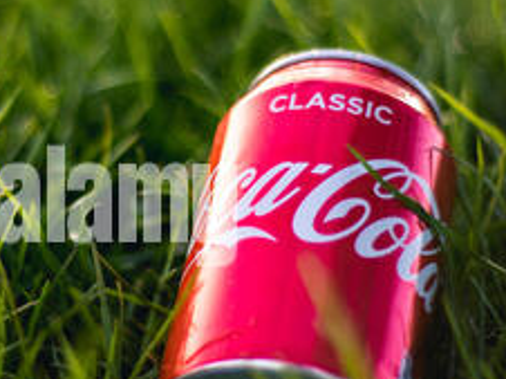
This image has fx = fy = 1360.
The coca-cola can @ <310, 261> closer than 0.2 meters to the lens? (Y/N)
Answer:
N
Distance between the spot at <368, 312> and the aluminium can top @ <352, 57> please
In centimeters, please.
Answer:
8.1
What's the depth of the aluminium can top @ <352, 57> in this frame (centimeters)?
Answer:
39.1
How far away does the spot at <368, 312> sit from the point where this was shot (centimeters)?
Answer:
35.1
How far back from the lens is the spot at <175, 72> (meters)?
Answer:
0.487
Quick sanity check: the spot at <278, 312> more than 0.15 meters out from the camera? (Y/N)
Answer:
Y
